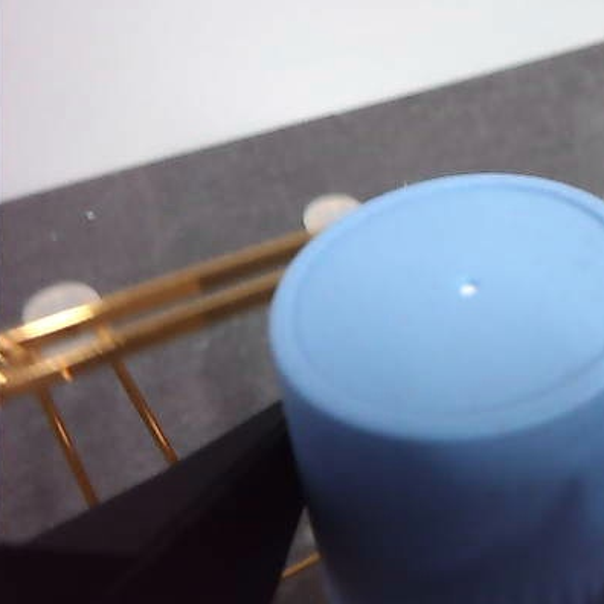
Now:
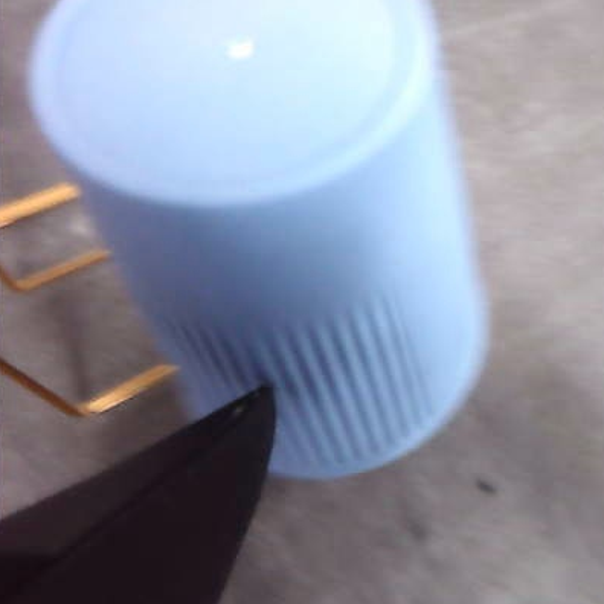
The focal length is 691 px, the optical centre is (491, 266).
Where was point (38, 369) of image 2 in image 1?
out of view
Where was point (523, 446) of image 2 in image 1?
out of view
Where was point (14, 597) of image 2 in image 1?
on the gripper
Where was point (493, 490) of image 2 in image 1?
out of view
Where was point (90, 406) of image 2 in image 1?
out of view
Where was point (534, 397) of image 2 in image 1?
out of view
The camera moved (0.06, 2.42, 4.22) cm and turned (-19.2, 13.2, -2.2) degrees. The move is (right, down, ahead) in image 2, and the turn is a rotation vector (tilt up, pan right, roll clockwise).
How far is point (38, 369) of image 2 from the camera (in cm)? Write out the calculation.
Same point in image 1: out of view, so can't triangulate
Depth ≈ 22.5 cm
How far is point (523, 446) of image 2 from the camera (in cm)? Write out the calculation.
Same point in image 1: out of view, so can't triangulate
Depth ≈ 23.5 cm
